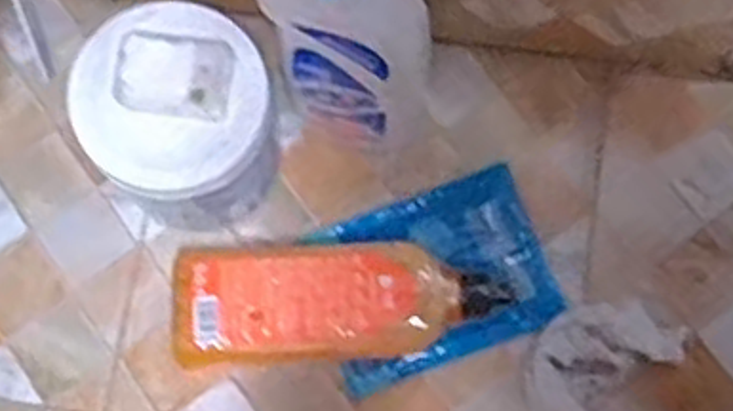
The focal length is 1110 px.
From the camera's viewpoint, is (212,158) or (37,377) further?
(37,377)

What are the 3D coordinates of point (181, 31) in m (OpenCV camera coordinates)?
(-0.105, -0.099, 0.640)

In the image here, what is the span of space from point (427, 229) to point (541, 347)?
0.108 meters

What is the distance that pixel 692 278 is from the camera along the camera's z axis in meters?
0.732

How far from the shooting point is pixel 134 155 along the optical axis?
2.089 ft

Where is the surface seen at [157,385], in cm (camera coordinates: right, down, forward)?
(-13.6, 11.7, 72.5)

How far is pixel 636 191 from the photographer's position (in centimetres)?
75.2

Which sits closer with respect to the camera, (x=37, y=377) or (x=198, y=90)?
(x=198, y=90)

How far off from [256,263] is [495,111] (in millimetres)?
203

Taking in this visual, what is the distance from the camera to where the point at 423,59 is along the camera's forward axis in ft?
2.506

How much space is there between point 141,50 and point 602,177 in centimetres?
31.9

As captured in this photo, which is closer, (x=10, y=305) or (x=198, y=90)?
(x=198, y=90)

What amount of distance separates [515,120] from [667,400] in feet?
0.698

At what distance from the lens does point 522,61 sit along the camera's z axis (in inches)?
30.49

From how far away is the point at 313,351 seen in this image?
0.677 m

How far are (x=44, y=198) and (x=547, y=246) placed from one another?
1.112 feet

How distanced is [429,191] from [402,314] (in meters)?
0.107

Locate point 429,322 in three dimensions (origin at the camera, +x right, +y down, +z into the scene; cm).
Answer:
(3.9, 7.2, 68.1)

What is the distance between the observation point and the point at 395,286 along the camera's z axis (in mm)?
674

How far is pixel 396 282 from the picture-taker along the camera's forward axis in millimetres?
676

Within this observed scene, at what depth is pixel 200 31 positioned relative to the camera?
644mm
